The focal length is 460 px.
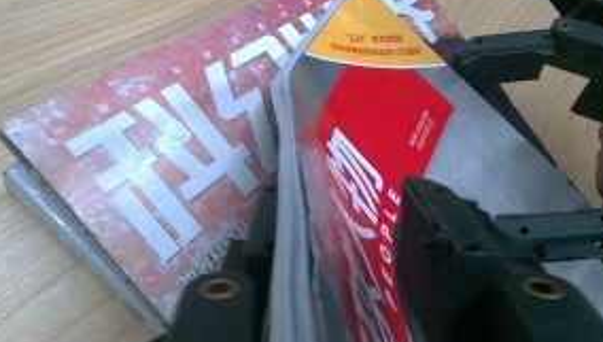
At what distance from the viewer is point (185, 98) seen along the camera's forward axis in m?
0.143

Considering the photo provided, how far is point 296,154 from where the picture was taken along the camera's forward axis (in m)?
0.114

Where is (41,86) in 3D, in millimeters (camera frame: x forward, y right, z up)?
(156, -87, 28)

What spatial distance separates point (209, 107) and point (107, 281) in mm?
60

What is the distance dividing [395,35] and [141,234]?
130mm

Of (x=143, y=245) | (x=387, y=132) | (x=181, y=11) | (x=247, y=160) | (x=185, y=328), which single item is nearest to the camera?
(x=185, y=328)

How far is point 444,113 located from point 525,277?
0.132 metres

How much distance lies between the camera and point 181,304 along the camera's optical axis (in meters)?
0.066

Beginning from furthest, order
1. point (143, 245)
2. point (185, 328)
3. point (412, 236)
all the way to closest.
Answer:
point (143, 245) > point (412, 236) > point (185, 328)

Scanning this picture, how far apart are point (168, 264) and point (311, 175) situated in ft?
0.148

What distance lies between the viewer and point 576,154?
31.0 centimetres

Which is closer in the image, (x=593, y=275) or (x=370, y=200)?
(x=370, y=200)

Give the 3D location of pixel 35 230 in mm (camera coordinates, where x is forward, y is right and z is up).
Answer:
(139, -81, -18)

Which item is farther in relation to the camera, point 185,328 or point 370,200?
point 370,200

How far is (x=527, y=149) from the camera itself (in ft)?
0.694

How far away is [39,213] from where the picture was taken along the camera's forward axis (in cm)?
13.3

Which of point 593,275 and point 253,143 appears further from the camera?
point 593,275

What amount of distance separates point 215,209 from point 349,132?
0.176ft

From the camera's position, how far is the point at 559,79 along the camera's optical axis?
33.1cm

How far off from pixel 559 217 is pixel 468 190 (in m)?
0.039

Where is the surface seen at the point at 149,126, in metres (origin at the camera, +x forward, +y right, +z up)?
(0.133, -0.044, 0.013)

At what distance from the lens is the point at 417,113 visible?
0.185 metres

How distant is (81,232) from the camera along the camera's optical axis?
0.119 metres
